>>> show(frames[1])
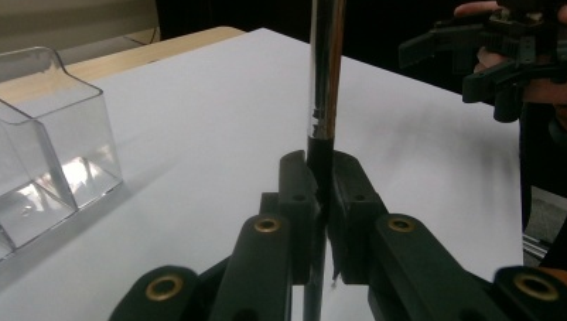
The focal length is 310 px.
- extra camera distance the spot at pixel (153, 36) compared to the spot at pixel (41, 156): 1.57 m
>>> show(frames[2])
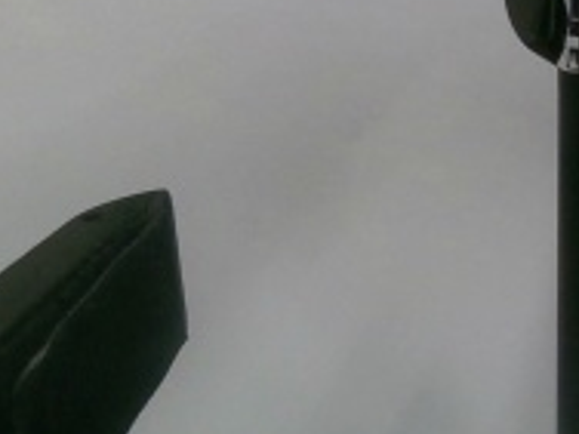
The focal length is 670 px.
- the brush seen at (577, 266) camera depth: 0.12 m
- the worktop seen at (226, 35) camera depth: 0.36 m
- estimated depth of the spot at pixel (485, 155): 0.29 m
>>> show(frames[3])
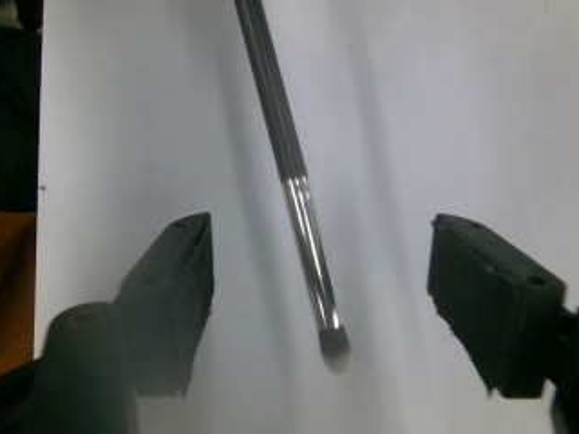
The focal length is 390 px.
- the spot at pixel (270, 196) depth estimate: 0.16 m
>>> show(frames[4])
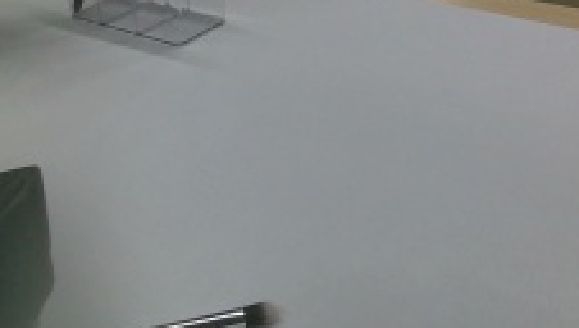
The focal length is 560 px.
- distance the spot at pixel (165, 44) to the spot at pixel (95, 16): 0.08 m
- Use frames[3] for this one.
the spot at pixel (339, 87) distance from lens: 0.17 m
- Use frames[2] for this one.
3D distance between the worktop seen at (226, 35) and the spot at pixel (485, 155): 0.16 m
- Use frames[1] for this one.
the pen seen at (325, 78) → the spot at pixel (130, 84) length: 0.38 m
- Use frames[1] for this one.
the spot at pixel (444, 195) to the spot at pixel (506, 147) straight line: 0.17 m
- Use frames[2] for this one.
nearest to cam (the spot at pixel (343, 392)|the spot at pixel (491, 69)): The spot at pixel (343, 392)
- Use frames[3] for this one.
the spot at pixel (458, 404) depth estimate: 0.16 m
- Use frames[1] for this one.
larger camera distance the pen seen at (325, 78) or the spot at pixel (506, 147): The spot at pixel (506, 147)
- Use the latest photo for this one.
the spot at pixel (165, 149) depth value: 0.30 m
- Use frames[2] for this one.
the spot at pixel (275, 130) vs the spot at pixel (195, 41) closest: The spot at pixel (275, 130)
